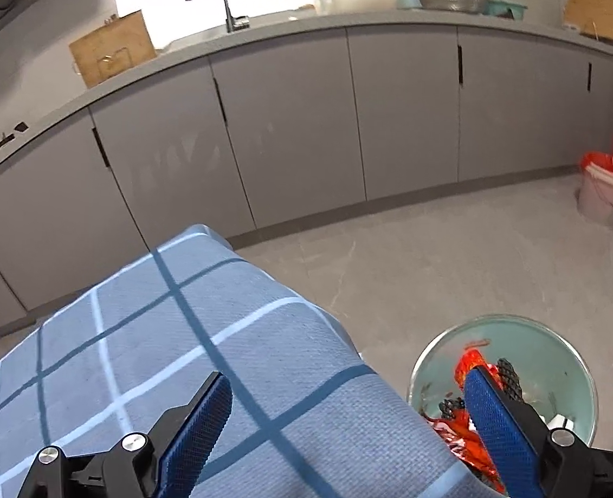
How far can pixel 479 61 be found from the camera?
96.9 cm

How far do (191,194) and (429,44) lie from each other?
0.954 m

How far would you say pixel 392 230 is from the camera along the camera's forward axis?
1.202 m

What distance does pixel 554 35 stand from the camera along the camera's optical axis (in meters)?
0.888

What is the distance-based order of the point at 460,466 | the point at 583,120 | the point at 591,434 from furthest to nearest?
the point at 583,120, the point at 591,434, the point at 460,466

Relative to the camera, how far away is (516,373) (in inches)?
13.53

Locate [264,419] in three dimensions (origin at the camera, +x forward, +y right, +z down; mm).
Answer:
(212, -32, 118)

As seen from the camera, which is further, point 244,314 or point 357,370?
point 244,314

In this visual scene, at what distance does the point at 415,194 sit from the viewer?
1.266 meters

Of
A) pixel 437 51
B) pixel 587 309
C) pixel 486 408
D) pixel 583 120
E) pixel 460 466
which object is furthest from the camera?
pixel 583 120

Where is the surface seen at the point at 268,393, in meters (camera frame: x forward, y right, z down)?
(0.229, -0.030, 0.105)

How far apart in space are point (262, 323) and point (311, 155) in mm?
907

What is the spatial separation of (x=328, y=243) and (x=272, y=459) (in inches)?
40.91

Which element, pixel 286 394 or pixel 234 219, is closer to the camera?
pixel 286 394

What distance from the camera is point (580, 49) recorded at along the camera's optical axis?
921mm

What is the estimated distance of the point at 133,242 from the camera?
1147 millimetres

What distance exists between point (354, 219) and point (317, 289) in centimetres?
38.7

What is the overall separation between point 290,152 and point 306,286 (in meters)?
0.446

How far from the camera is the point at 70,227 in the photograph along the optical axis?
104.5cm

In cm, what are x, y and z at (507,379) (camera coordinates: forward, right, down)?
(33.6, 24.5, 15.7)

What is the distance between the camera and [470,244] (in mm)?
1059

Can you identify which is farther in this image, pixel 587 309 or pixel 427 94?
pixel 427 94
